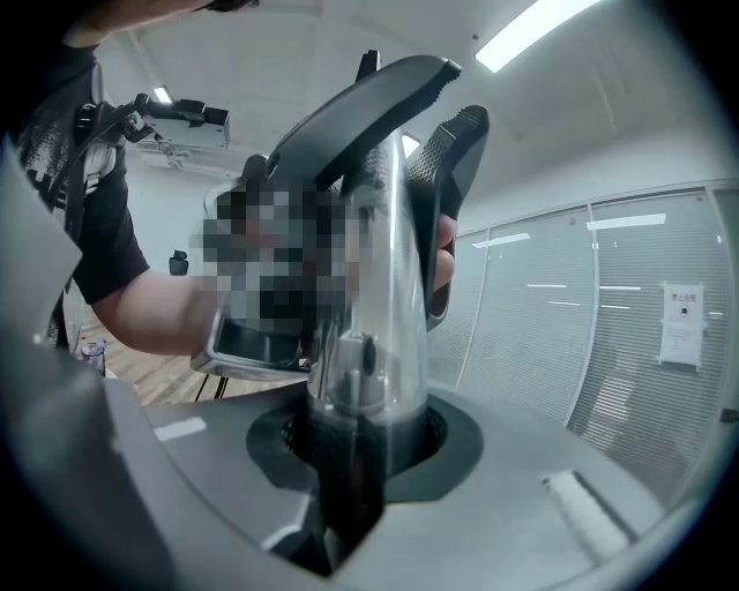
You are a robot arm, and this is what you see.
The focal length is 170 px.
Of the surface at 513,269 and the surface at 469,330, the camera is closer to the surface at 513,269.
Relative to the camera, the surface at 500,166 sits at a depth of 1.3 m.
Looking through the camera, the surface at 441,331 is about 1.6 m away.
